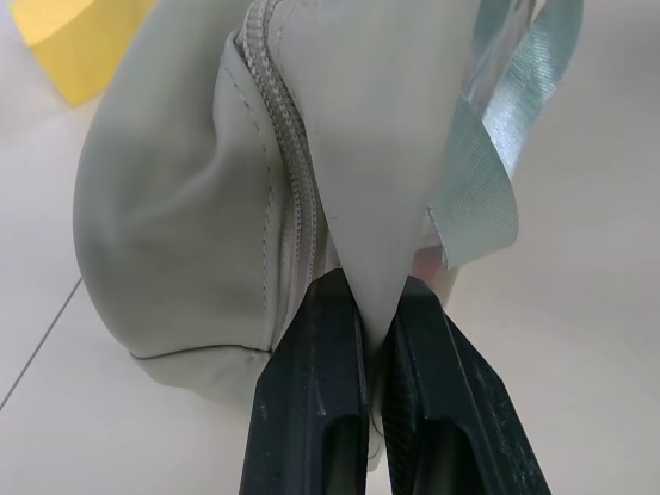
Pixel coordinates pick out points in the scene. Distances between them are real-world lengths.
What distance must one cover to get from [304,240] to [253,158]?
0.020 metres

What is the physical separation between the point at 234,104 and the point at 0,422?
213mm

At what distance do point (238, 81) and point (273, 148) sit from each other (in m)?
0.014

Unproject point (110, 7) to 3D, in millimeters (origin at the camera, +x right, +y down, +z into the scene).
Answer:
(-137, -150, 288)

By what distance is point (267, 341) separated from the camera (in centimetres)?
12.0

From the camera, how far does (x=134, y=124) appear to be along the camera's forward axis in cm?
9.3

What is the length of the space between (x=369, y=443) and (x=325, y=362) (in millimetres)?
14

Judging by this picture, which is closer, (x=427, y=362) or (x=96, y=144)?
(x=427, y=362)

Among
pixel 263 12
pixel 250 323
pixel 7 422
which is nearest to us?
pixel 263 12

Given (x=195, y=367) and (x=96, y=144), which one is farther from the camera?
(x=195, y=367)

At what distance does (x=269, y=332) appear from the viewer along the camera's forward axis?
0.118 meters

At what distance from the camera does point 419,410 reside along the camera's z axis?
0.202 ft

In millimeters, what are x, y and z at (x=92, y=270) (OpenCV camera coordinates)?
(-54, 5, 105)

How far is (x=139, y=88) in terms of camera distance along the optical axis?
9.4 centimetres

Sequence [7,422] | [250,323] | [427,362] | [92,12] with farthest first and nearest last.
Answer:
[92,12], [7,422], [250,323], [427,362]

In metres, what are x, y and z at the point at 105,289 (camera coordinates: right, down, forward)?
(-0.052, 0.010, 0.107)

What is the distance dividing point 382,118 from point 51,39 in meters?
0.287

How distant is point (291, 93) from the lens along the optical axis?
8.2 cm

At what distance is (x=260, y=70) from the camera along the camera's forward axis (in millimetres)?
84

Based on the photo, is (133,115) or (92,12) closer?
(133,115)

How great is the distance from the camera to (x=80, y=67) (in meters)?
0.293

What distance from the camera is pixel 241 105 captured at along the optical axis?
0.086 metres
